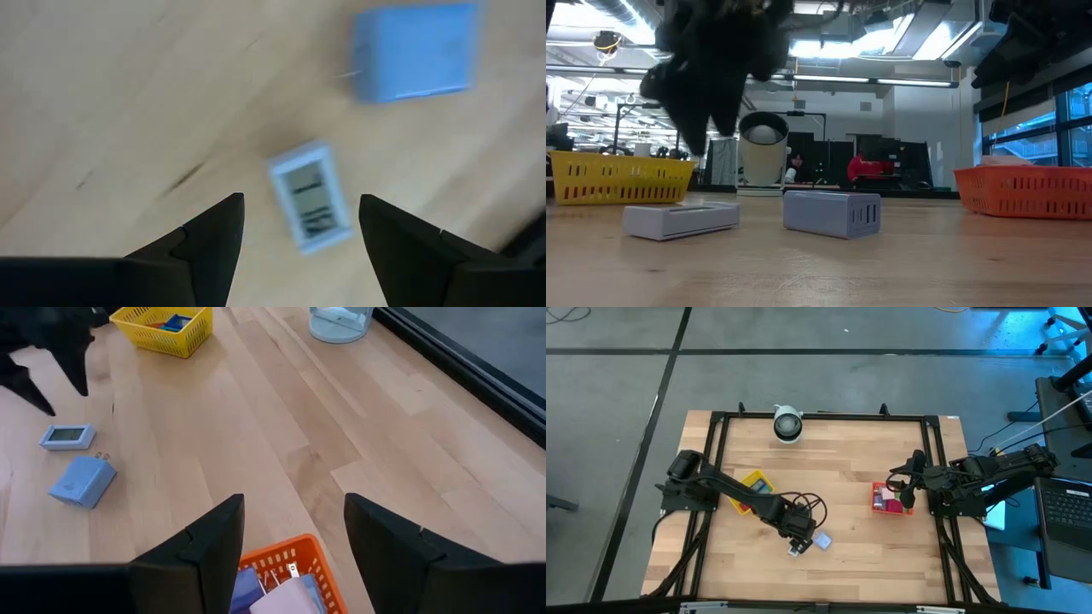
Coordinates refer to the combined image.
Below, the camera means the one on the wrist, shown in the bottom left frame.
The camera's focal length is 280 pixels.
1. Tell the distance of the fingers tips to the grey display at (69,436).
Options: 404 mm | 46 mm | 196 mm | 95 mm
404 mm
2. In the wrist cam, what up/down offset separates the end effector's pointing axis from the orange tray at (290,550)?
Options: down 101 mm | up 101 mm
down 101 mm
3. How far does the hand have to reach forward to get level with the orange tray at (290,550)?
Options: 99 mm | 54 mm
99 mm
